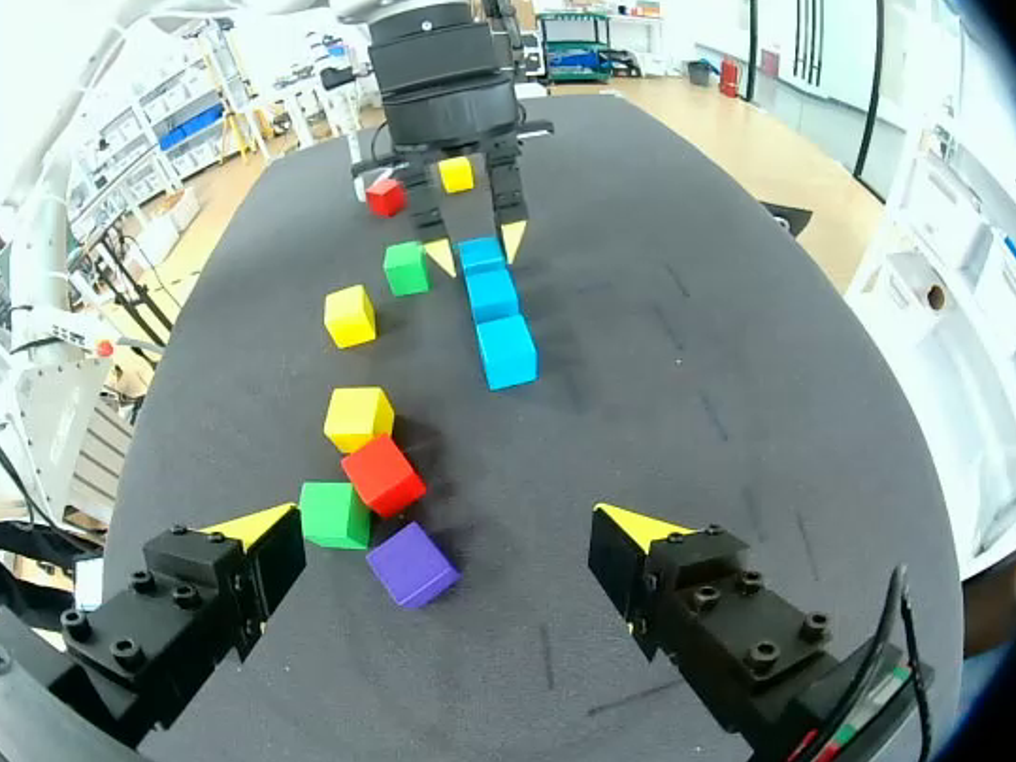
If the image is read out row by row starting from the top, is the red cube located at <387, 483> reached before the yellow cube located at <349, 319>?
Options: yes | no
no

If the purple cube located at <408, 564> is ranked as more distant from the camera than the yellow cube located at <349, 319>, is that ranking wrong or correct?
Options: correct | wrong
wrong

